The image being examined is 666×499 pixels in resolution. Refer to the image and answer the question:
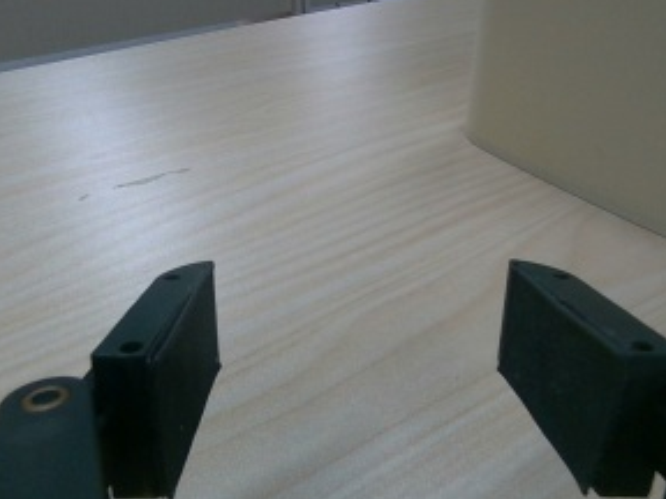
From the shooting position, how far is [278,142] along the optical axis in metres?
0.257

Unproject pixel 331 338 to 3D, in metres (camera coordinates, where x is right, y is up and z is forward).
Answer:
(0.000, -0.028, 0.157)

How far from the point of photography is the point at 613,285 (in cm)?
17.6

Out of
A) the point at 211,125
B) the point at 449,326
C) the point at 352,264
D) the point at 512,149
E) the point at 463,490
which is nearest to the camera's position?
the point at 463,490

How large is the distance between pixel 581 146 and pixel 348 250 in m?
0.106

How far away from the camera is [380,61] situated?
349mm

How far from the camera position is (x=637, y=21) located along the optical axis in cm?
17.3

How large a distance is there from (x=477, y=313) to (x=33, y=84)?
31.8 cm

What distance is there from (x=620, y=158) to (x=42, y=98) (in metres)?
0.316

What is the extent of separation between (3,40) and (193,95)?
4.119ft

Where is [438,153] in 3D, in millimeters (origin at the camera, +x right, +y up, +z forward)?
(51, 47, 248)

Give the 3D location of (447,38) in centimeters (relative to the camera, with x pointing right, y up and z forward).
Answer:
(8.6, 16.0, 38.5)

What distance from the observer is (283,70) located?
1.099ft

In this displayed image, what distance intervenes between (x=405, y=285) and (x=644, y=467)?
107mm

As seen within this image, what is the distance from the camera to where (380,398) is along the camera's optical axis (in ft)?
0.459

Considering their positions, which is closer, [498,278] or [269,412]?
[269,412]

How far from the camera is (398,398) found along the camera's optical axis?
0.140 meters

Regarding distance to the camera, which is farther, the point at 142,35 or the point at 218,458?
the point at 142,35

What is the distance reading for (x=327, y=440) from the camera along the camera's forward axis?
13.0 cm

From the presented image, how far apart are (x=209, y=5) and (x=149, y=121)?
1369 mm

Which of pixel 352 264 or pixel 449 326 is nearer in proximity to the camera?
pixel 449 326

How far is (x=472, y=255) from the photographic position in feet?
0.618

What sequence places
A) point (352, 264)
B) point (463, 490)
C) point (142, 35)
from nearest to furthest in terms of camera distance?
point (463, 490) → point (352, 264) → point (142, 35)
